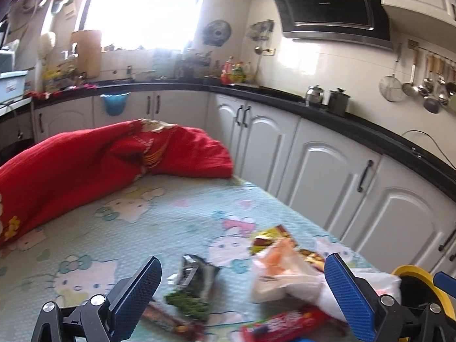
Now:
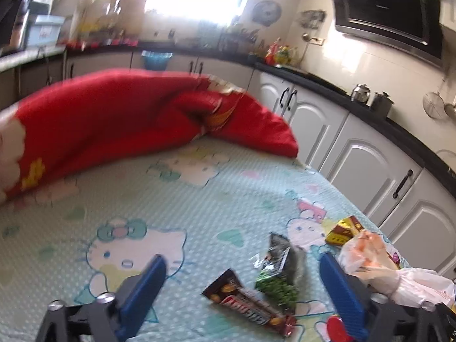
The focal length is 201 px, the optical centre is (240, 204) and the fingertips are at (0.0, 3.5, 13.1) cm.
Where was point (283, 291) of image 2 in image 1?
[188, 303]
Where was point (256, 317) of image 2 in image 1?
[164, 325]
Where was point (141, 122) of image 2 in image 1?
[87, 173]
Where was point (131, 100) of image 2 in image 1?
[75, 157]
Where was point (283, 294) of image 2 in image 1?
[189, 306]
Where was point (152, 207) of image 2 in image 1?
[96, 244]
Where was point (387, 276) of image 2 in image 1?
[302, 283]
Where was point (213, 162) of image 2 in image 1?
[148, 198]
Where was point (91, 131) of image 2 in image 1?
[49, 188]
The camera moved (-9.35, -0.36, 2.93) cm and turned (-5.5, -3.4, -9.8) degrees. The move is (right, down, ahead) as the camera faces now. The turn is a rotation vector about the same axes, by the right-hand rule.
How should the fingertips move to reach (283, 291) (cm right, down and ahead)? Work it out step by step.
In image 1: (188, 303)
Lens distortion: too large to triangulate
Depth by eye ≈ 16.3 cm
Right of the camera ≈ 3.8 cm
Down from the camera ≈ 7.7 cm
From the fingertips = (right, down, depth) - fingertips = (3.8, 7.7, 16.3) - (0.0, 3.5, 13.1) = (3.8, 4.2, 3.2) cm
Between the fingers? no
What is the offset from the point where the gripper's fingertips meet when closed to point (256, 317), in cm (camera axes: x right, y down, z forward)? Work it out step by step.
In image 1: (164, 325)
Lens distortion: too large to triangulate
Depth by eye ≈ 14.5 cm
Right of the camera ≈ 1.3 cm
Down from the camera ≈ 9.2 cm
From the fingertips = (right, down, depth) - fingertips = (1.3, 9.2, 14.5) - (0.0, 3.5, 13.1) = (1.3, 5.7, 1.4) cm
Between the fingers? no
